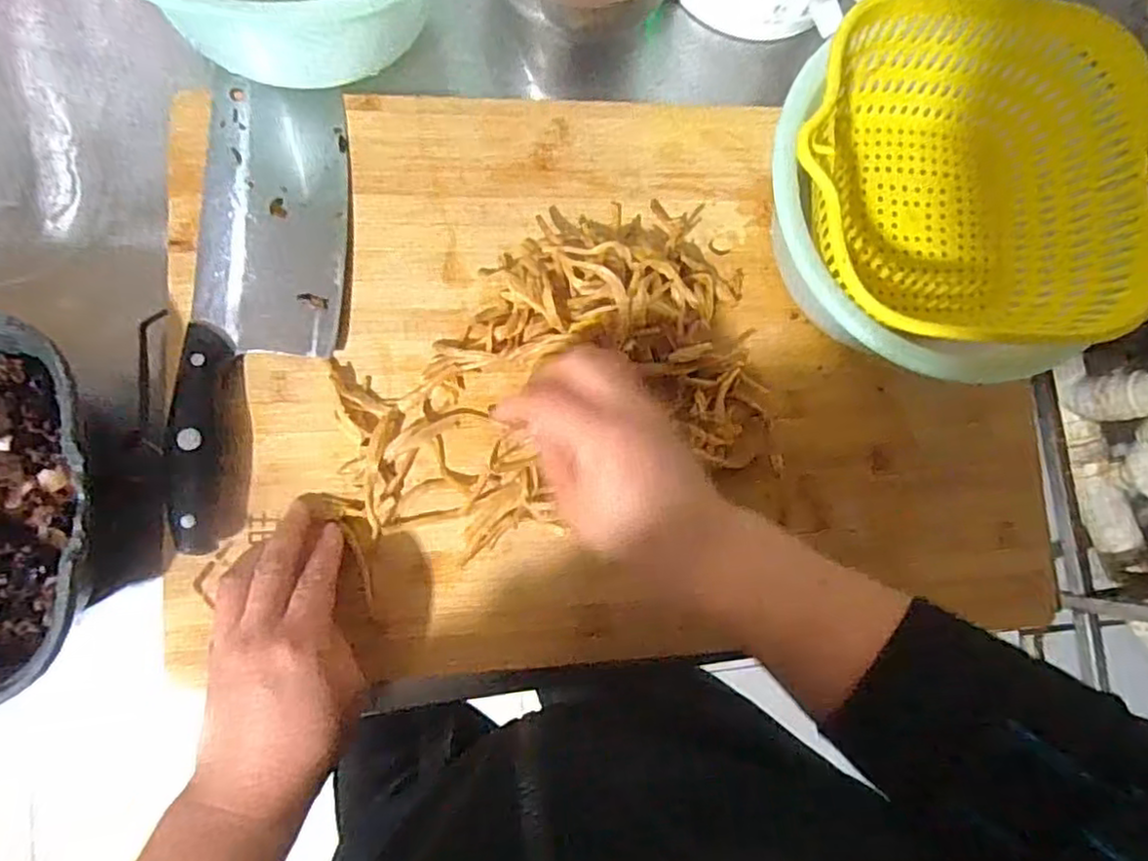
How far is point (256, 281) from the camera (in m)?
0.388
